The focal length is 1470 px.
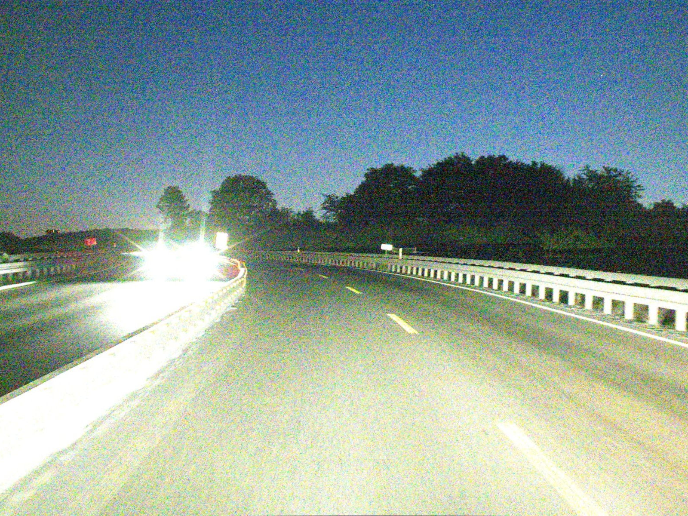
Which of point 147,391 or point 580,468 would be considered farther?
point 147,391

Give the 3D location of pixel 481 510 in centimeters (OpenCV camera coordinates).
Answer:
(78, 141, 830)

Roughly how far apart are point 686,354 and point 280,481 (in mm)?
11414

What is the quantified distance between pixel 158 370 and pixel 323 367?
2398 millimetres

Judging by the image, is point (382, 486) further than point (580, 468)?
No

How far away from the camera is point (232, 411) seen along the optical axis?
12796 mm

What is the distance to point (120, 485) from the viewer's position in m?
9.01

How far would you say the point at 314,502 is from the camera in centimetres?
845

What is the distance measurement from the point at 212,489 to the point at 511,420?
4.10 m

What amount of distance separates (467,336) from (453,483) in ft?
45.4

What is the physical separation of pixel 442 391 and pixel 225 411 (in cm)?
267

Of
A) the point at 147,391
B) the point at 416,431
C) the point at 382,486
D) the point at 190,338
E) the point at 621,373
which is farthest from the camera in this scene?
the point at 190,338

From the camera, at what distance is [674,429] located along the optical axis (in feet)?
39.3

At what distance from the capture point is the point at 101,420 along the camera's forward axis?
37.9 feet

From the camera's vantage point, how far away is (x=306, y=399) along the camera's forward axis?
13.7 metres

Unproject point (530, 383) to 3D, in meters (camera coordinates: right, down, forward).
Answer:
(1.98, 1.32, 15.61)

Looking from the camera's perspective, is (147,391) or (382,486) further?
(147,391)

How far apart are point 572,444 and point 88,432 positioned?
360 cm

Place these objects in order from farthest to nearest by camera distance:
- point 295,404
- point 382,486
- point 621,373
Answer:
point 621,373
point 295,404
point 382,486

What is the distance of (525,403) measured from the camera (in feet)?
45.0

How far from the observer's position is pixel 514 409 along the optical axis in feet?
43.1

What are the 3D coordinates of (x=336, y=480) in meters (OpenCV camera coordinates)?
(-0.05, 1.39, 9.28)

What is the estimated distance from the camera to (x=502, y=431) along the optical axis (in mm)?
11609
